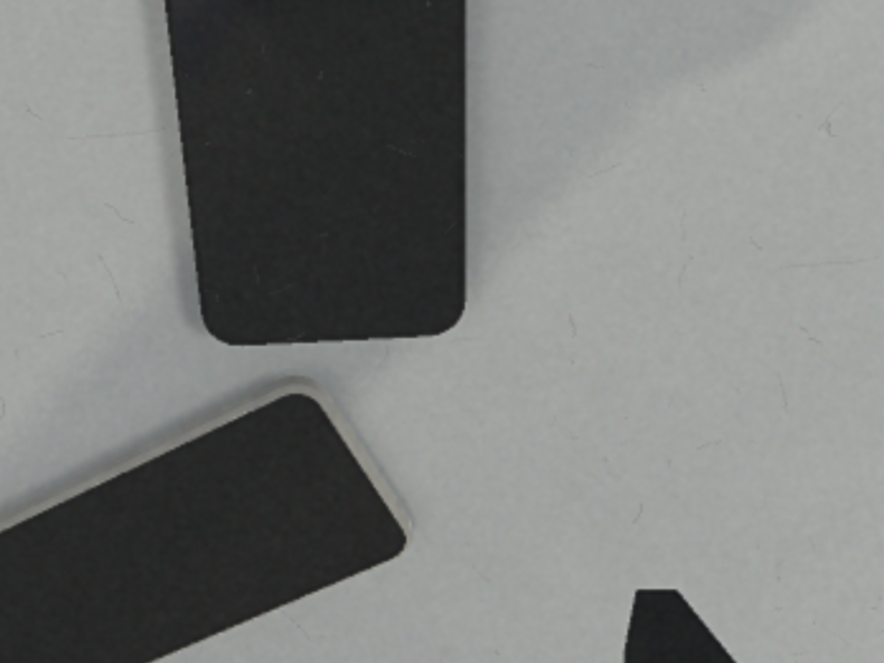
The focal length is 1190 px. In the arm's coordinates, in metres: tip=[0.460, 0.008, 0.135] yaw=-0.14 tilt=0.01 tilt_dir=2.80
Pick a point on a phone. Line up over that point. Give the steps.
Phone: at (318, 80)
Spot straight below the gripper: (301, 100)
Gap right in the image ≈ 0.003 m
Gap up in the image ≈ 0.005 m
Image right, in the arm's axes = (cos(yaw), sin(yaw)) = (cos(-0.14), sin(-0.14)) = (0.990, -0.140)
Image up, in the arm's axes = (-sin(yaw), cos(yaw)) = (0.140, 0.990)
Move = gap right · image right + gap up · image up = 0.003 · (0.990, -0.140) + 0.005 · (0.140, 0.990) = (0.004, 0.005) m
New position = tip + move = (0.460, 0.008) + (0.004, 0.005) = (0.464, 0.013) m
Length of the move = √(0.004² + 0.005²) = 0.006 m
Lined up already (within 0.02 m)? 0.006 < 0.02, so yes
